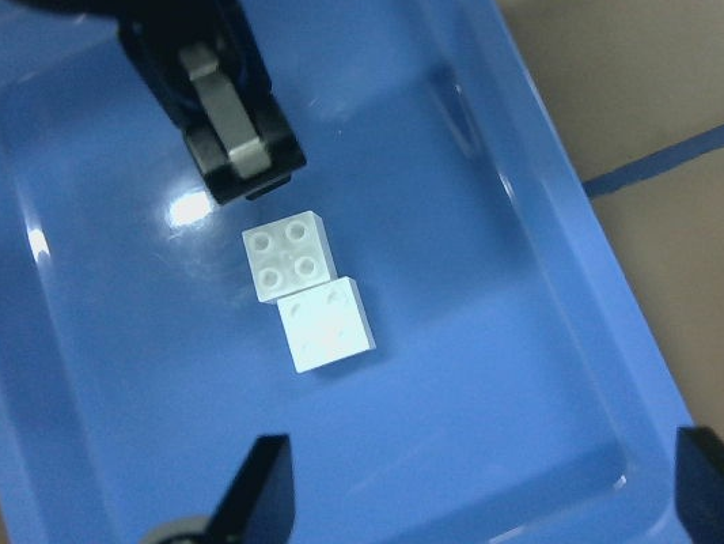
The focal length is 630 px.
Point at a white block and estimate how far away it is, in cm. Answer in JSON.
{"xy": [326, 327], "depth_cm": 26.0}
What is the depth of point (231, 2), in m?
0.179
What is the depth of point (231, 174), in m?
0.182
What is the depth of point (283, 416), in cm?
27.4
